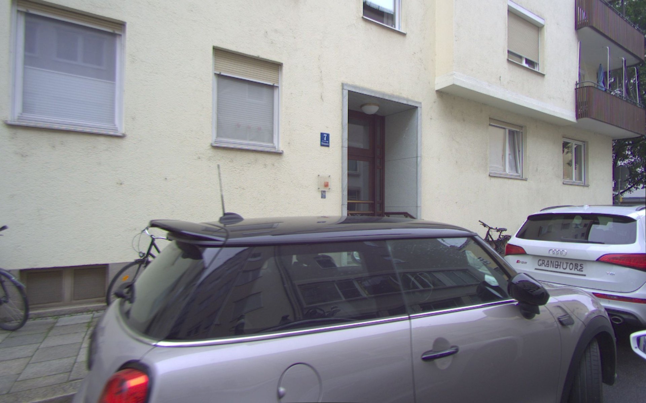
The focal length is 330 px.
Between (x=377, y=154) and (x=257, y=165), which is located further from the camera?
(x=377, y=154)

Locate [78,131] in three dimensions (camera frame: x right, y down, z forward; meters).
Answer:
(-3.23, -0.91, 4.34)

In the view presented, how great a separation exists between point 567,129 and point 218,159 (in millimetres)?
11847

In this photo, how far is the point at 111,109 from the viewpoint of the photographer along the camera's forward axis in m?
4.64

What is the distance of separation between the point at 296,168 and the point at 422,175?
3.25m

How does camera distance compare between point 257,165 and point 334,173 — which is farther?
point 334,173

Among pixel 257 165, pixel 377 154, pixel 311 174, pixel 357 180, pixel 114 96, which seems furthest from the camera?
pixel 357 180

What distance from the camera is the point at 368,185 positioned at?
8003 millimetres

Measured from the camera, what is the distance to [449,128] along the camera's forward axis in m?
8.20

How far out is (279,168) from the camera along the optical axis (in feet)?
19.1

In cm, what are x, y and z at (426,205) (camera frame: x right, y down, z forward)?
(236, 4, 776)

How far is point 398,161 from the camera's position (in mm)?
7794

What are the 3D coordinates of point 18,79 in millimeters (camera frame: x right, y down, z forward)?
(-3886, -1518, 4190)

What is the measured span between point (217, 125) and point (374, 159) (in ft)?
14.1

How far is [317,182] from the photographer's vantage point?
6203 millimetres

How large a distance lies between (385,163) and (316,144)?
8.28 ft

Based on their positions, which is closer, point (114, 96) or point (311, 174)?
point (114, 96)

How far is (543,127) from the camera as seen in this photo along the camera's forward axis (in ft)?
34.5

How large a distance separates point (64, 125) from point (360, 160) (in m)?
6.54

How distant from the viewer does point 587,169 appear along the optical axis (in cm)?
1214

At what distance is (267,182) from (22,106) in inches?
131

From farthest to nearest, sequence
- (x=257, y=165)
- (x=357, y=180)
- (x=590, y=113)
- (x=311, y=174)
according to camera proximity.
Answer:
(x=590, y=113) → (x=357, y=180) → (x=311, y=174) → (x=257, y=165)

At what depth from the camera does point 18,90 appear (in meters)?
4.17
